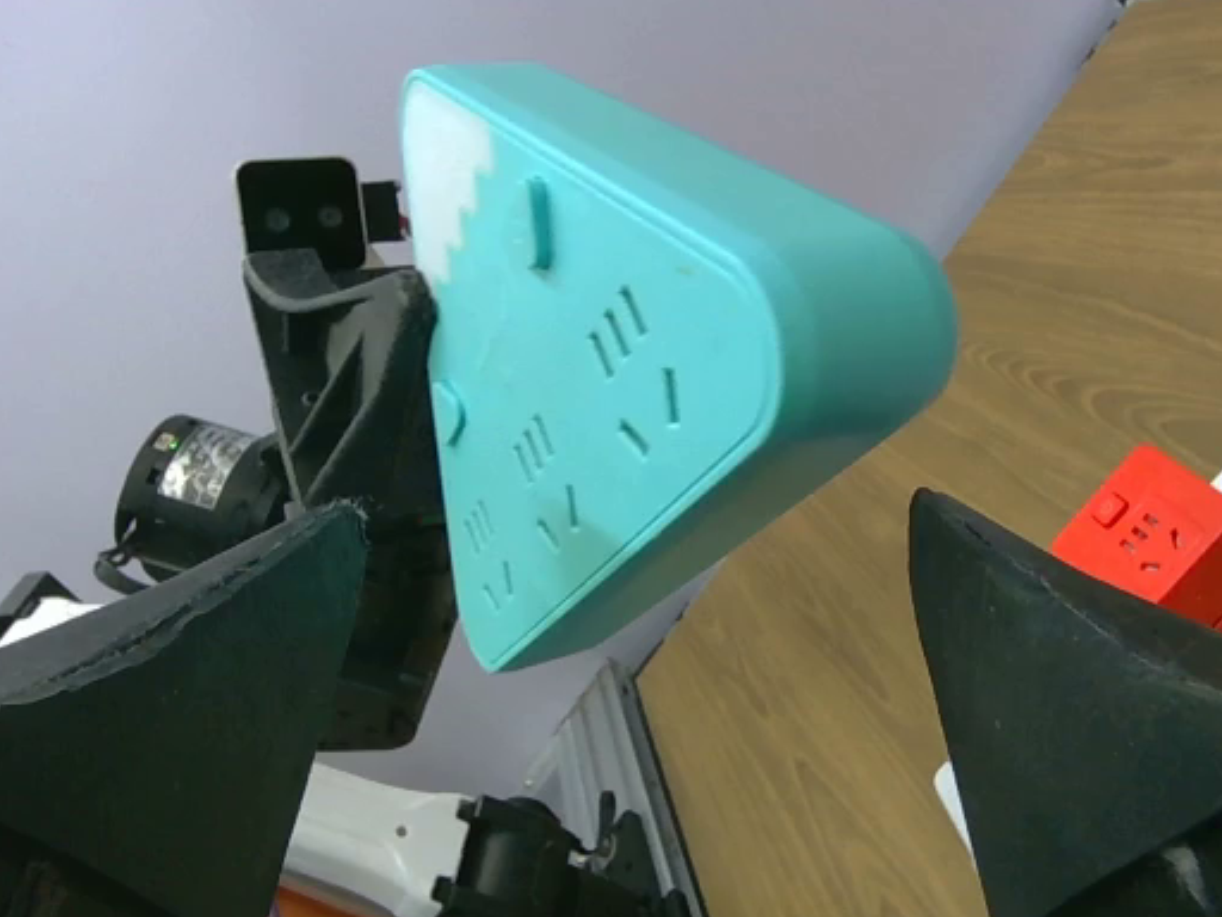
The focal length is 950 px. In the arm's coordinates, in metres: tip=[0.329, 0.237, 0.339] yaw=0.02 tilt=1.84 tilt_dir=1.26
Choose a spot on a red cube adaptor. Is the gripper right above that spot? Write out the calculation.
Red cube adaptor: pixel (1156, 533)
Where the gripper would land: (632, 518)
Gap right in the picture ~ 0.032 m
Gap up in the picture ~ 0.162 m
Picture right, in the arm's axes = (cos(yaw), sin(yaw)) = (cos(0.02), sin(0.02)) = (1.000, 0.020)
Picture up, in the arm's axes = (-sin(yaw), cos(yaw)) = (-0.020, 1.000)
Move = gap right * picture right + gap up * picture up = 0.032 * (1.000, 0.020) + 0.162 * (-0.020, 1.000) = (0.029, 0.163) m
Goal = tip + move = (0.329, 0.237) + (0.029, 0.163) = (0.358, 0.400) m
Distance to move = sqrt(0.029**2 + 0.163**2) = 0.166 m
Lined up (within 0.02 m)? 0.166 >= 0.02, so no
